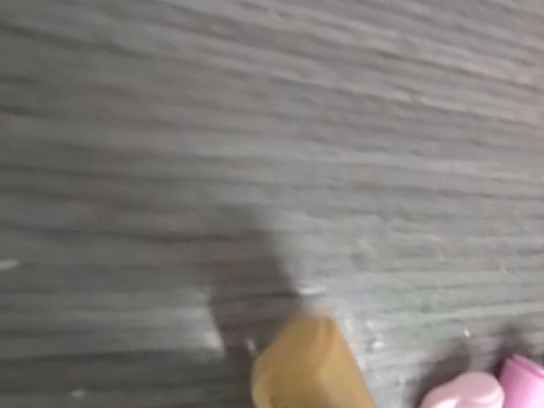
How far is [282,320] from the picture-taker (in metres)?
0.095

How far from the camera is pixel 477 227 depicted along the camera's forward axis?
106mm

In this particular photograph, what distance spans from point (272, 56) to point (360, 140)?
0.065 ft

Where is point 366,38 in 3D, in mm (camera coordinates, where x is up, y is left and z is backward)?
(24, -16, -85)

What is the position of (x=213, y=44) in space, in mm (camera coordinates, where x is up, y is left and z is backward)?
(21, 7, -78)

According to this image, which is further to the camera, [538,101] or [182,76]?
[538,101]

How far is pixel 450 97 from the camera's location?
9.4 cm

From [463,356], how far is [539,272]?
25 mm

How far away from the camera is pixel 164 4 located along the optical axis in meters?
0.074

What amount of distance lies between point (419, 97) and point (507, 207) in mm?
33

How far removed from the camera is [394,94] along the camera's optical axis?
0.090 metres

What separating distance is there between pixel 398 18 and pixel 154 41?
0.038 metres

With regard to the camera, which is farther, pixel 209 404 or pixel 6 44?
pixel 209 404

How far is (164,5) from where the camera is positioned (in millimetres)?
74

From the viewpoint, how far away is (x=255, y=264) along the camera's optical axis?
0.296 feet

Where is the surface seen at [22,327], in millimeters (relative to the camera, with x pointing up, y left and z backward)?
(-16, 34, -80)

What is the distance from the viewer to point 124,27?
0.073 metres

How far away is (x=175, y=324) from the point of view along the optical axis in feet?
0.290

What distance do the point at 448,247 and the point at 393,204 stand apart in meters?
0.017
